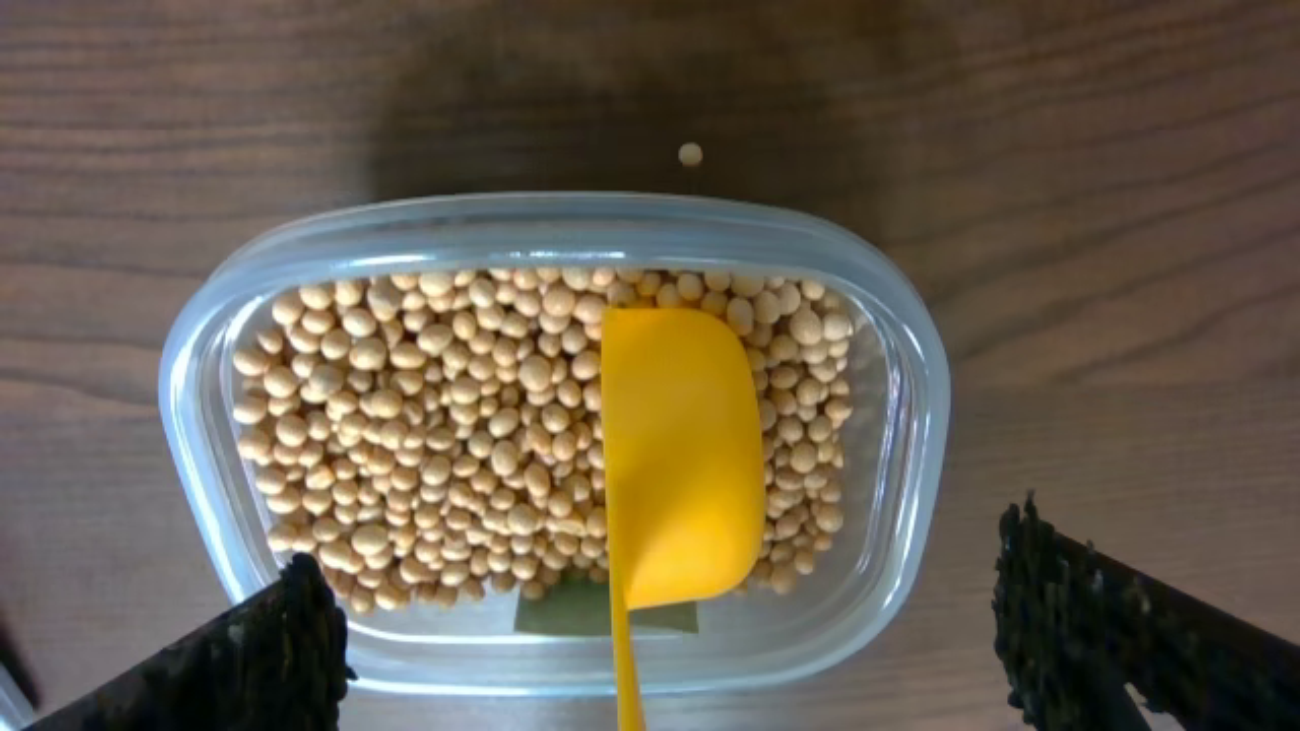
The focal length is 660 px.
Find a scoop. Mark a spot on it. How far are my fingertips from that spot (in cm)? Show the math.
Where the fingertips would meet: at (642, 604), depth ≈ 9.5 cm
Scoop: at (681, 439), depth ≈ 13.3 cm
Forward = object depth − fingertip depth = 13.3 − 9.5 = 3.8 cm
Right of the fingertips ≈ 0.8 cm
Down from the fingertips ≈ -1.9 cm
Total distance = √(forward² + right² + down²) = √(3.8² + 0.8² + (-1.9)²) = 4.3 cm
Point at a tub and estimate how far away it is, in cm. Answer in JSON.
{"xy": [204, 348], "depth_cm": 12.9}
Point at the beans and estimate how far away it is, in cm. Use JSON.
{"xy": [449, 447], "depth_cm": 15.6}
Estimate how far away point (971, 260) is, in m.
0.19
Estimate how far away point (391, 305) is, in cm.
13.6
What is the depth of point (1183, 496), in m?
0.23
